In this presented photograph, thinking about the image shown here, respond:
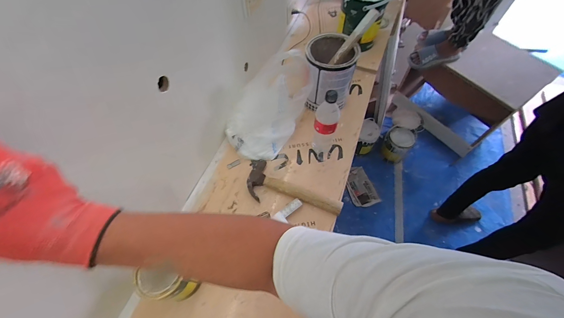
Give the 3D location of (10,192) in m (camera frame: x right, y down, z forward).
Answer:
(-0.239, 0.029, 0.218)

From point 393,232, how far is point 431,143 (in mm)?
687

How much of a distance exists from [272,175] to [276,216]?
0.14 metres

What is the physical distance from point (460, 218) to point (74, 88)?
1854 mm

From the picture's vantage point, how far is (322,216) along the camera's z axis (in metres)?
0.69

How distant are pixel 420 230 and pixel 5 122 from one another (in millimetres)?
1800

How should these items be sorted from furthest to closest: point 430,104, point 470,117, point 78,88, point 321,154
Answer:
point 430,104
point 470,117
point 321,154
point 78,88

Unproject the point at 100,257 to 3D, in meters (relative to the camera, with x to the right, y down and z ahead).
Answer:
(-0.186, 0.101, 0.253)

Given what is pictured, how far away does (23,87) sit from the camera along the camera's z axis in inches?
15.10

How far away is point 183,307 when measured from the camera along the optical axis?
1.893 feet

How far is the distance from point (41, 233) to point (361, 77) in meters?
1.05

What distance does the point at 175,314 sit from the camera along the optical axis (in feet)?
1.87

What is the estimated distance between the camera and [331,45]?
80.7 cm

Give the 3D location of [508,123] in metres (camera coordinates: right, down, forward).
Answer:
(1.769, -0.278, 1.929)

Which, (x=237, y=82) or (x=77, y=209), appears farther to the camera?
(x=237, y=82)

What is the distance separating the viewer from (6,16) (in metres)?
0.37

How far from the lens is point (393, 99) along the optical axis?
5.996 feet

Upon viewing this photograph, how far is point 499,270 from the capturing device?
0.577 feet

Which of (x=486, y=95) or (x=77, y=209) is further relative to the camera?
(x=486, y=95)

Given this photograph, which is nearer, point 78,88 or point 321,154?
point 78,88

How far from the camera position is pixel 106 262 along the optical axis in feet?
0.84

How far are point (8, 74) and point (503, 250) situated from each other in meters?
1.87

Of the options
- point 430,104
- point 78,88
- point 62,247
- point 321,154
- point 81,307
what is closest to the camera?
point 62,247
